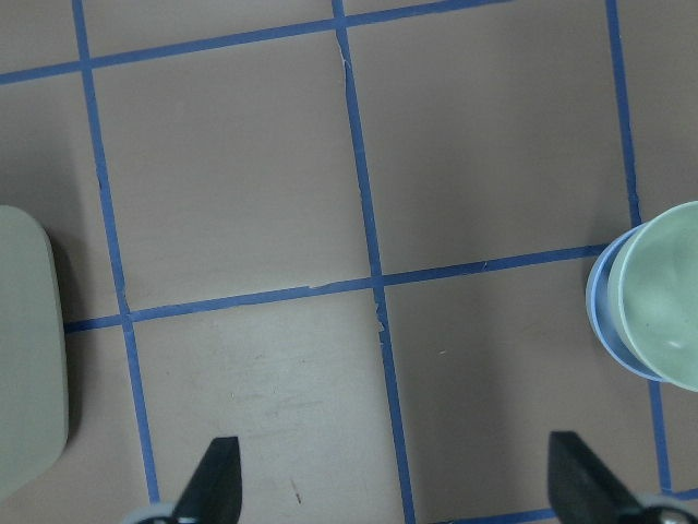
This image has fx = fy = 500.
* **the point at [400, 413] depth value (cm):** 47.4
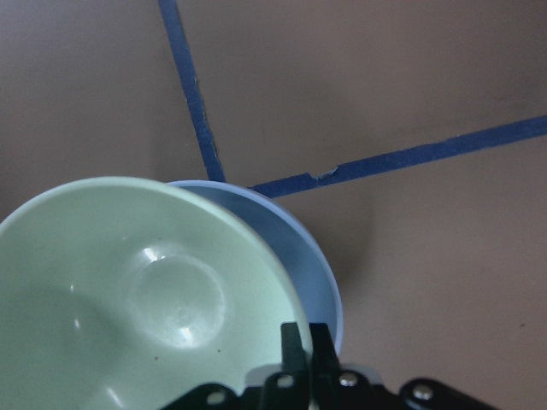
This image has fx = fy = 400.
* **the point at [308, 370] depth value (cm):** 12.6
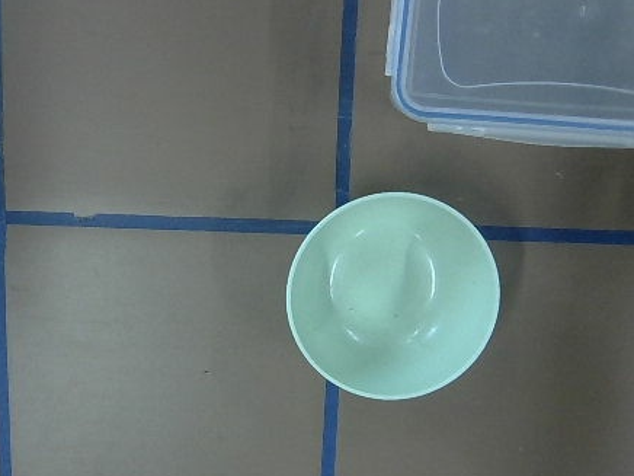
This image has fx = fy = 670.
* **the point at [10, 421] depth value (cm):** 49.0
